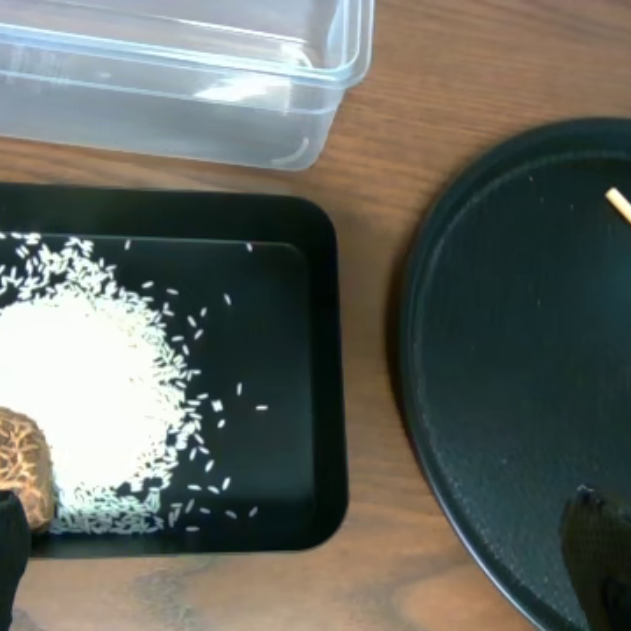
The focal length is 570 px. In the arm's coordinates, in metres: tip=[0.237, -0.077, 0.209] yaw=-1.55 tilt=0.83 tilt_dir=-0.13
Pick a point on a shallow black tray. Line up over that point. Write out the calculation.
Shallow black tray: pixel (563, 388)
Going straight down, the gripper lands at: (228, 525)
Gap right in the image ~ 0.198 m
Gap up in the image ~ 0.080 m
Image right, in the arm's axes = (cos(yaw), sin(yaw)) = (cos(-1.55), sin(-1.55)) = (0.021, -1.000)
Image up, in the arm's axes = (-sin(yaw), cos(yaw)) = (1.000, 0.021)
Move = gap right * image right + gap up * image up = 0.198 * (0.021, -1.000) + 0.080 * (1.000, 0.021) = (0.084, -0.196) m
New position = tip + move = (0.237, -0.077) + (0.084, -0.196) = (0.321, -0.273) m
Length of the move = sqrt(0.084**2 + (-0.196)**2) = 0.213 m
Lined up to begin with (within 0.02 m)? 0.213 >= 0.02, so no
